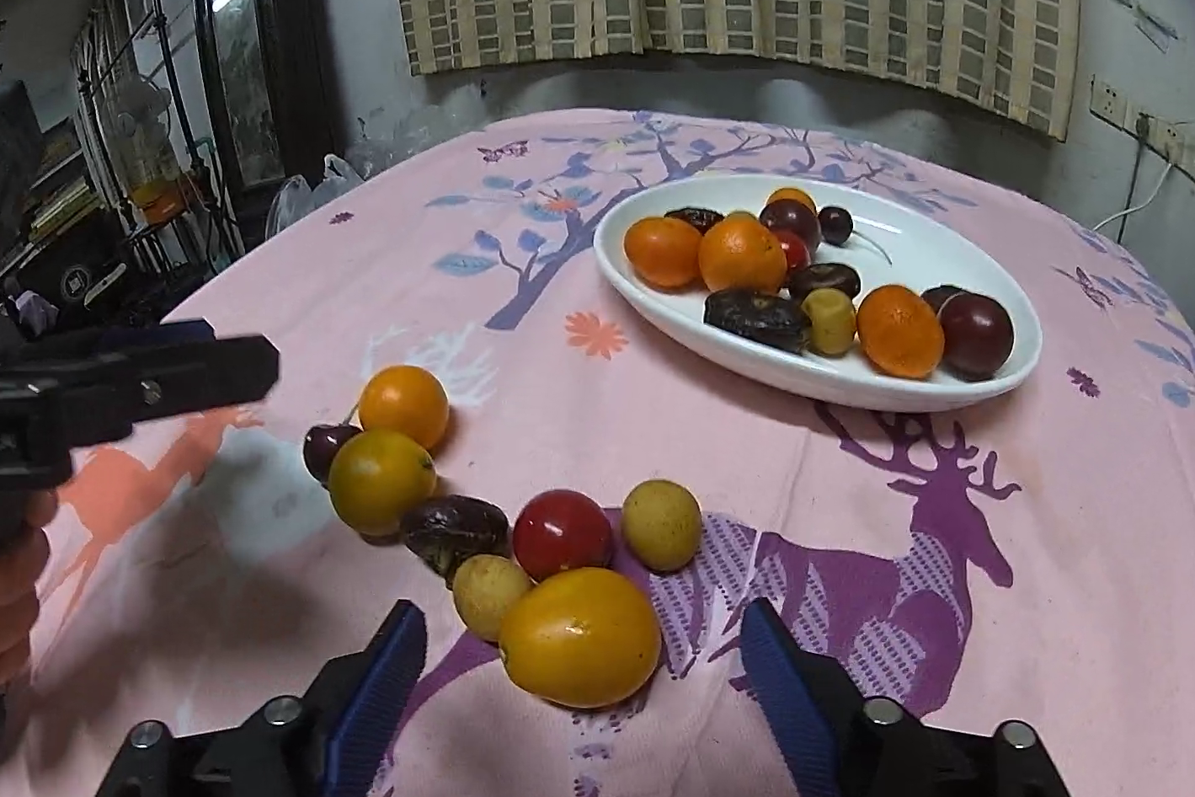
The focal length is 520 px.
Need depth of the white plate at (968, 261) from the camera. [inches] 9.7 in
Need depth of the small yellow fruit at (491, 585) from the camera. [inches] 5.6 in
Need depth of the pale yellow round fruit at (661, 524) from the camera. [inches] 5.9 in
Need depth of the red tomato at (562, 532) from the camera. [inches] 5.8 in
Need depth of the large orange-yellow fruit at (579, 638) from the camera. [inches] 4.7 in
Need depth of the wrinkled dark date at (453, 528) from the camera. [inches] 5.8 in
